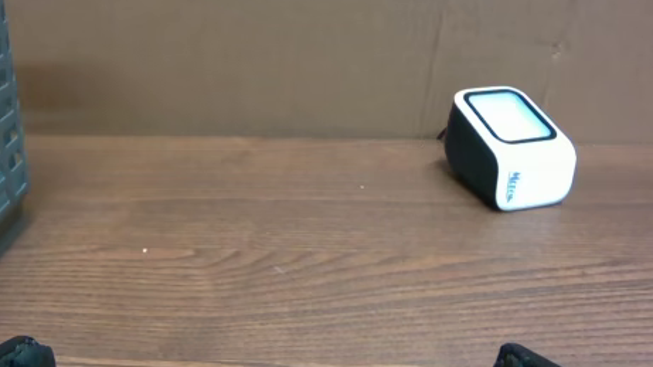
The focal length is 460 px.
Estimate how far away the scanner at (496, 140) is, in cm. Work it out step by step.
Actual size ~ 14.8 cm
Endpoints: (454, 98), (559, 202)
Size in the image = sqrt((559 - 454)**2 + (202 - 98)**2) = 148 px
Distance from the camera = focal length * actual size / size in the image = 460 * 14.8 / 148 = 46.0 cm
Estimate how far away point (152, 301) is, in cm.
34.9
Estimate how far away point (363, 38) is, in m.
0.561
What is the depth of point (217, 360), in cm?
30.1
